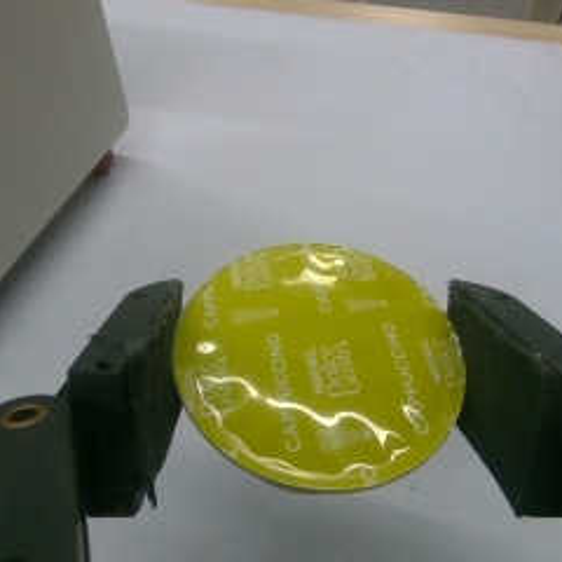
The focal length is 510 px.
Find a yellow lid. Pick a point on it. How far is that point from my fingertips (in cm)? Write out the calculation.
Where the fingertips would meet: at (308, 320), depth: about 11.2 cm
Yellow lid: at (319, 368), depth: about 8.8 cm
Ahead = object depth - fingertip depth = 8.8 - 11.2 = -2.4 cm
Right of the fingertips: about 0.0 cm
Down from the fingertips: about 0.7 cm
Distance = sqrt(ahead^2 + right^2 + down^2) = sqrt((-2.4)^2 + 0.0^2 + 0.7^2) = 2.5 cm
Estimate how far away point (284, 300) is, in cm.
9.7
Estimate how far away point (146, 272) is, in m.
0.21
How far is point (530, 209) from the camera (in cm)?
23.6
